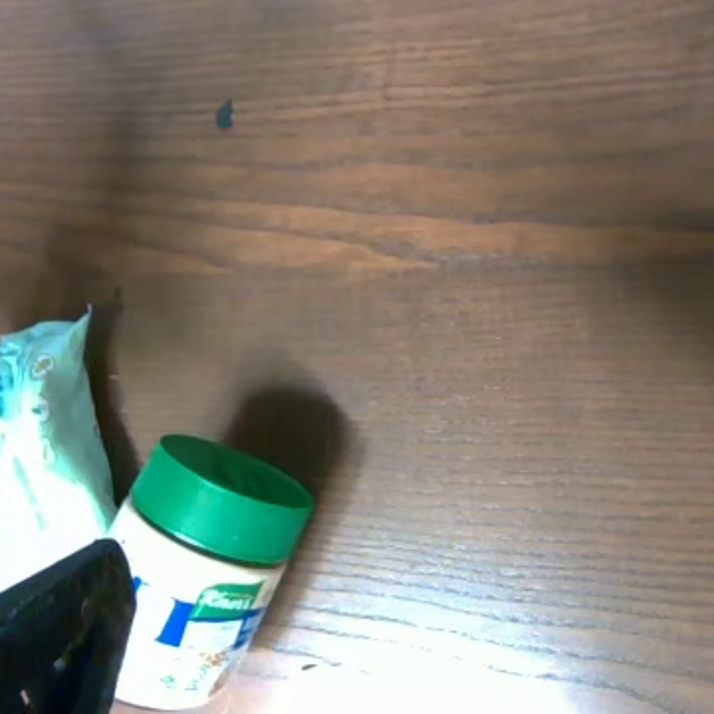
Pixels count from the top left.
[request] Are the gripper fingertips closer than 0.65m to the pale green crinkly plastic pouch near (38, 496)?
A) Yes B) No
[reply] A) Yes
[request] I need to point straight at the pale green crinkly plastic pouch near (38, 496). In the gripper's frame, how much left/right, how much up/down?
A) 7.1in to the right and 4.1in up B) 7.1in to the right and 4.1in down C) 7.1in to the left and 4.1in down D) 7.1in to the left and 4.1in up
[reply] C) 7.1in to the left and 4.1in down
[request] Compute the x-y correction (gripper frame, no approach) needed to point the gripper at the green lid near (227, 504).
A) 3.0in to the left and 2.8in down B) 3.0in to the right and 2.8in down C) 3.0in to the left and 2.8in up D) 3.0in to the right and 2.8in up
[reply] A) 3.0in to the left and 2.8in down
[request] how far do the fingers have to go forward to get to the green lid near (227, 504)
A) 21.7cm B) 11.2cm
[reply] B) 11.2cm
